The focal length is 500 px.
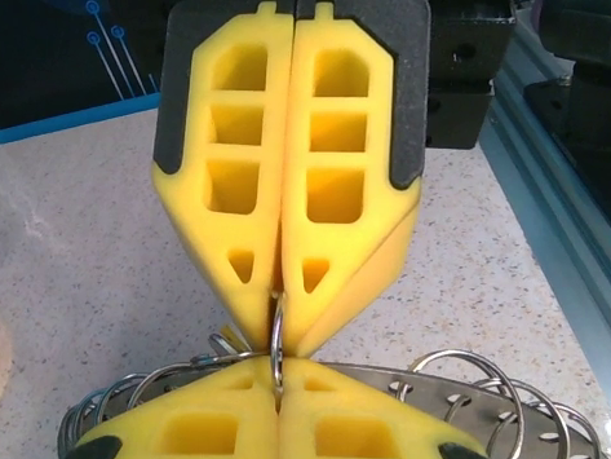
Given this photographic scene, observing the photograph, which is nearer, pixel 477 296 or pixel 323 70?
pixel 323 70

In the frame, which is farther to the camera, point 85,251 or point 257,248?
point 85,251

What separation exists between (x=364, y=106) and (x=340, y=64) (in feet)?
0.04

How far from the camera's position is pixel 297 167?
0.09 metres

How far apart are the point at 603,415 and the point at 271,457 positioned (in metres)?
0.26

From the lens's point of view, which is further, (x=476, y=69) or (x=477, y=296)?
(x=477, y=296)

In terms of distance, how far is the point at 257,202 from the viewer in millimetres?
91

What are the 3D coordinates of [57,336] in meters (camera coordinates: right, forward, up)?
(-0.193, 0.382, -0.084)

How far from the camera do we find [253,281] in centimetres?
8.9

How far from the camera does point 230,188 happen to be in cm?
9.8

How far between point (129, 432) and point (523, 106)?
480mm

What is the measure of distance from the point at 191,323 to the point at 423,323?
16.1 centimetres

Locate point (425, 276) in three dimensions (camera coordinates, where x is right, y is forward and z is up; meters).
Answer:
(0.081, 0.349, -0.031)

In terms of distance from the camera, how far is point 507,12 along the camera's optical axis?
0.12 m

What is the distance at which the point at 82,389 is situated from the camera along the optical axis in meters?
0.34

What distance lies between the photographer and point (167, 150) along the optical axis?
9.4 centimetres

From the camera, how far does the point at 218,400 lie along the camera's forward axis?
0.247 feet
